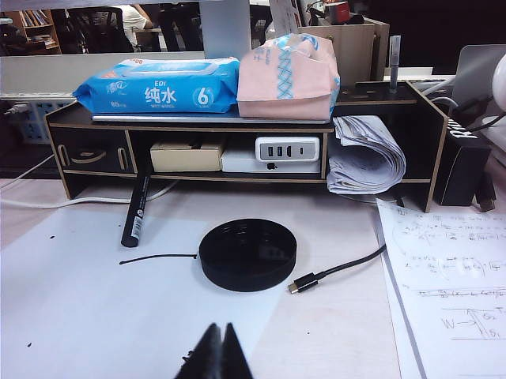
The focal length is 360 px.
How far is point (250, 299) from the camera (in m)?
0.325
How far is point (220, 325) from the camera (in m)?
0.300
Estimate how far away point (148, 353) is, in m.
0.278
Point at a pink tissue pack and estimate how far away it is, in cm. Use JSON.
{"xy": [288, 76], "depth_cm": 40.4}
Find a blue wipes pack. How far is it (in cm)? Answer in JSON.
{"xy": [137, 86], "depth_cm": 43.0}
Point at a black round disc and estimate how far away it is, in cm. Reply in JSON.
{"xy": [247, 254], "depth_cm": 37.1}
